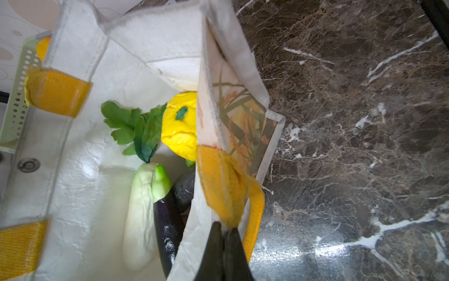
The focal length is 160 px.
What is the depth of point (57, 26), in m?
0.115
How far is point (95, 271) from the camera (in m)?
0.196
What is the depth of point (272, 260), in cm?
24.0
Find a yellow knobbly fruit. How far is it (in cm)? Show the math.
Pixel: (178, 136)
Edge pixels: (178, 94), (178, 155)
Size in the image = 155 − 94 = 61 px
Actual size ≈ 5.6 cm
Distance = focal length × actual size ÷ size in the image = 160 × 5.6 ÷ 61 = 14.7 cm
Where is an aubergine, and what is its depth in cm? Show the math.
Pixel: (169, 223)
Edge pixels: (154, 222), (181, 218)
Size in the image = √((181 − 154)² + (222 − 218)²) = 27 px
Actual size ≈ 3.3 cm
Distance = focal length × actual size ÷ size in the image = 160 × 3.3 ÷ 27 = 19.6 cm
